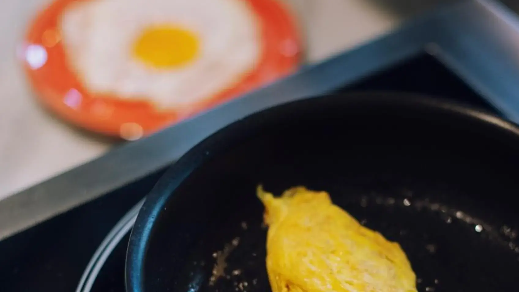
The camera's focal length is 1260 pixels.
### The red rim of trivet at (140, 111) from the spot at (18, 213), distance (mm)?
161

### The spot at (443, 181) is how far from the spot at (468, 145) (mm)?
24

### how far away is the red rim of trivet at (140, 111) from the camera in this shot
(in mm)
734

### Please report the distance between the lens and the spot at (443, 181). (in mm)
629

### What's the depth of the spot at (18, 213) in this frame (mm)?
595

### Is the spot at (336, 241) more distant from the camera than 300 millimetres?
yes

